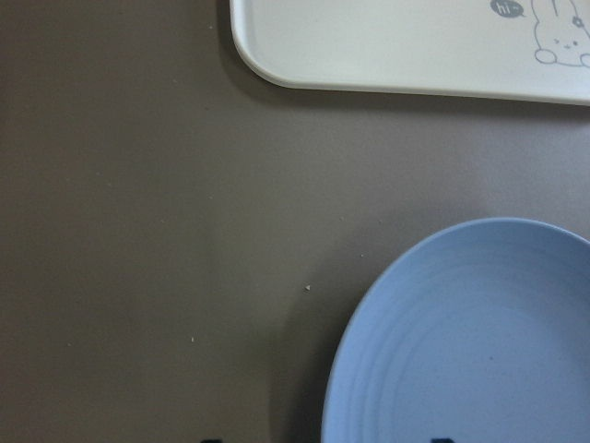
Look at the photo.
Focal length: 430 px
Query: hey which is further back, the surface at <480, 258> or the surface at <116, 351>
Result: The surface at <480, 258>
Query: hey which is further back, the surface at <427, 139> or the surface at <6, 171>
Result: The surface at <427, 139>
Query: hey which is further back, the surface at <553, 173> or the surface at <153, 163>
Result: The surface at <553, 173>
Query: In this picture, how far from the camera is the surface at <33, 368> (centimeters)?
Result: Around 19.0 centimetres
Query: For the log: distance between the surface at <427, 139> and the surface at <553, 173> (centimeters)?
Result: Around 9.4 centimetres
